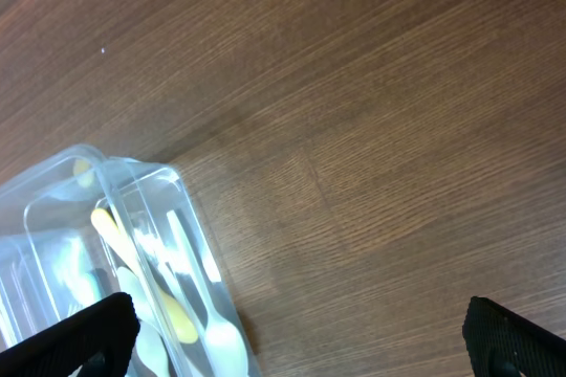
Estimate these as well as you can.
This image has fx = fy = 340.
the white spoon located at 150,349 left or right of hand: Left.
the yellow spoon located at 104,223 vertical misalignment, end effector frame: Down 9.3 cm.
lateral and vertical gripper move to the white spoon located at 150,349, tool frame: Left 14.5 cm, then down 20.5 cm.
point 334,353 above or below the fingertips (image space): Below.
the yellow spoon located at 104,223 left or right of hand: Left.
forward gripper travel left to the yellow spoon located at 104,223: 20.5 cm.
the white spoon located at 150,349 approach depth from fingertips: 15.8 cm.
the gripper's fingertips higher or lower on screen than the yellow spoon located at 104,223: Lower.
